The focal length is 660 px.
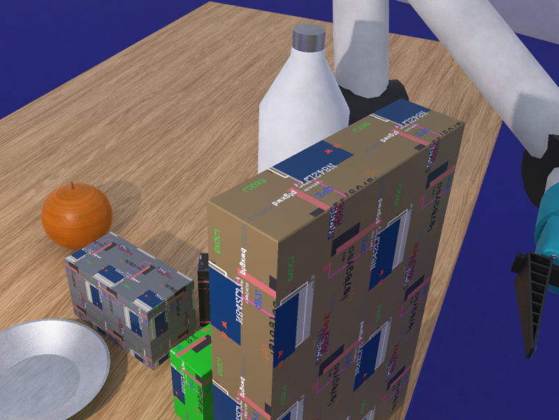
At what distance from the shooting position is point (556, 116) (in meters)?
0.631

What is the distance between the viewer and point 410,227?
467mm

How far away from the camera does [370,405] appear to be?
0.563 m

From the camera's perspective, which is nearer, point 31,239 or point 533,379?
point 31,239

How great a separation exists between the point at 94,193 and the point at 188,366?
0.315 meters

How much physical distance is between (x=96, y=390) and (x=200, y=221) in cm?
31.2

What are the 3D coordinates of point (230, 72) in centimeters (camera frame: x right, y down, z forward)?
(-9.5, -26.9, 128.4)

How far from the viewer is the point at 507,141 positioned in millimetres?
2784

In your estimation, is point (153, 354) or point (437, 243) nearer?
point (437, 243)

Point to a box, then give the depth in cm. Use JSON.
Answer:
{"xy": [330, 270], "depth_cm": 39.9}

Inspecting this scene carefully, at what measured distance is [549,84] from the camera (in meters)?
0.639

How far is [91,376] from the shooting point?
63.6 centimetres

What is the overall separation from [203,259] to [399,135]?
30.5 centimetres

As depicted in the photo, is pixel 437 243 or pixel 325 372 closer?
pixel 325 372

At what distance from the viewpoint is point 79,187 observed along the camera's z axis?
2.586 feet

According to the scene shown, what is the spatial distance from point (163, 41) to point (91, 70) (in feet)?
0.659

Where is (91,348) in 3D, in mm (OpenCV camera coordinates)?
(-189, 140, 659)

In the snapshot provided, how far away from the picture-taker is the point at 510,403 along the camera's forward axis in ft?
5.376
